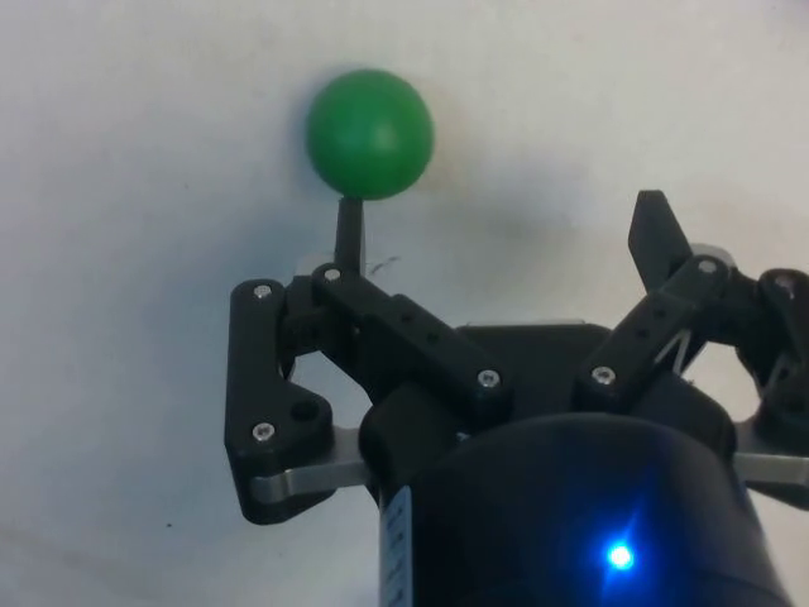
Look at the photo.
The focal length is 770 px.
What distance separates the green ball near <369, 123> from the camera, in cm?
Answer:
About 24.5 cm
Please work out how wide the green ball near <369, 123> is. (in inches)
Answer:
About 1.6 in
